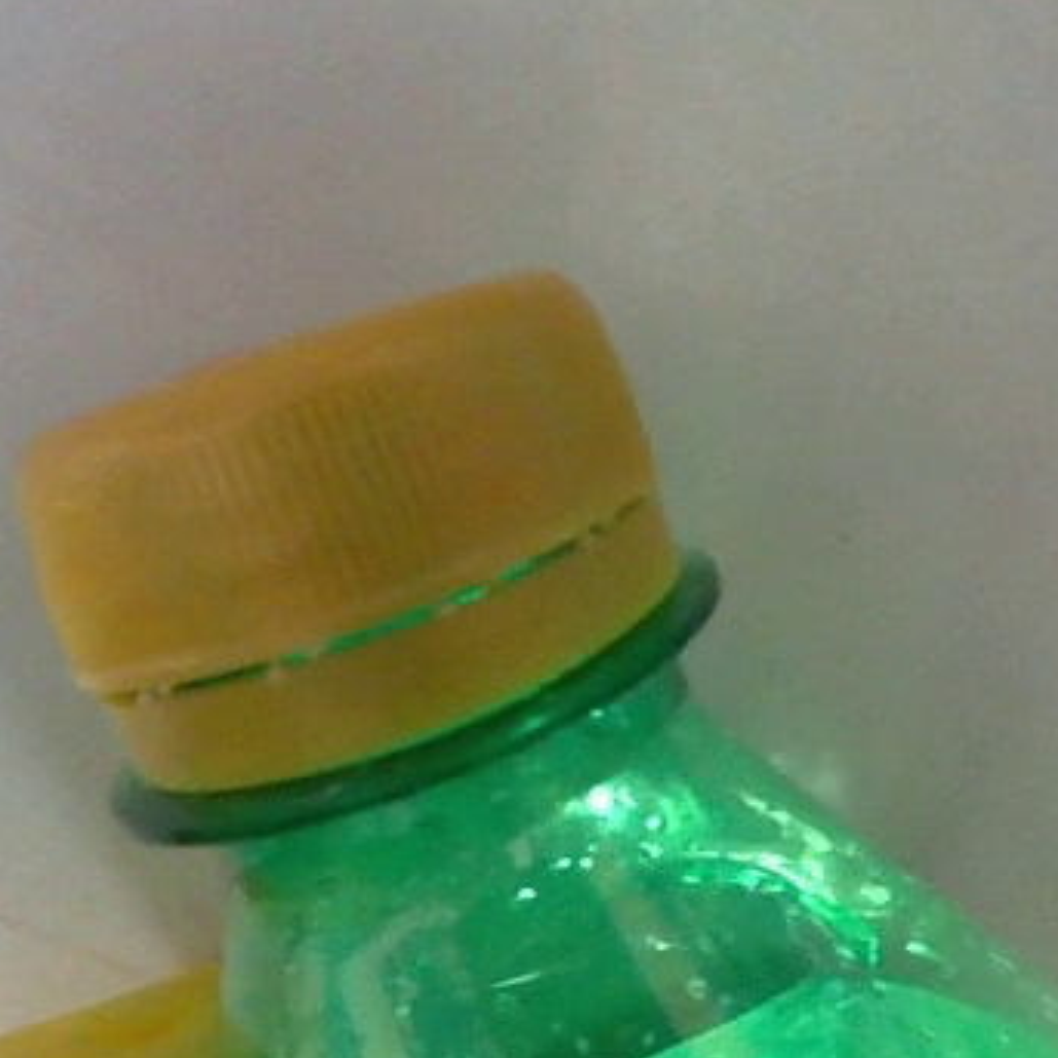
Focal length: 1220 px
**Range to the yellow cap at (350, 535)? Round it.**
About 7 centimetres

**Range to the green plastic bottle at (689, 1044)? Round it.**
About 7 centimetres

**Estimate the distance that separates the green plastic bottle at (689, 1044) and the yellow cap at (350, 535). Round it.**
About 4 centimetres

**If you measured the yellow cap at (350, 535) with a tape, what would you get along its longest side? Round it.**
About 4 centimetres

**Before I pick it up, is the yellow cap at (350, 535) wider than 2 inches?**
No

